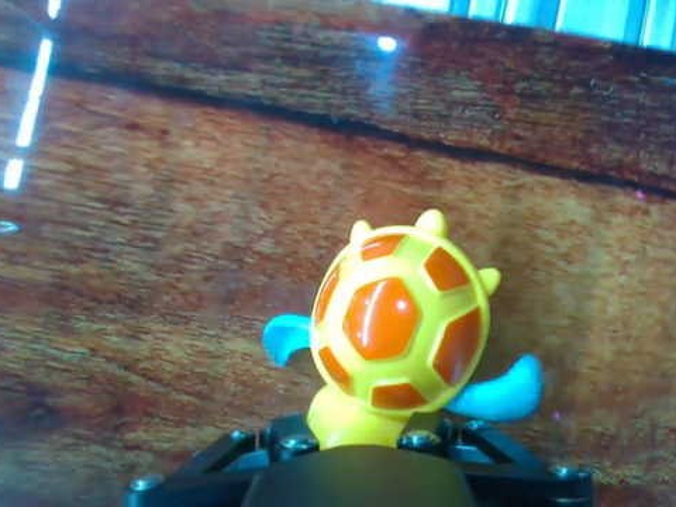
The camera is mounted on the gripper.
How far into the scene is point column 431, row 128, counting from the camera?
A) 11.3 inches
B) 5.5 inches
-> A)
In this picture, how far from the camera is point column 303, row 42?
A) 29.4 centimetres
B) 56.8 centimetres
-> A)
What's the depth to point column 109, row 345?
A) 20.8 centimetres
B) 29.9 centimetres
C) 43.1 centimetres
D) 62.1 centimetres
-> B)
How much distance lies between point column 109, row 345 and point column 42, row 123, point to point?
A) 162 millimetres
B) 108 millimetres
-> B)
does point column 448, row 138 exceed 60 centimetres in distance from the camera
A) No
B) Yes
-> A)
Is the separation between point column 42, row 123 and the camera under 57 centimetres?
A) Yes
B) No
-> A)
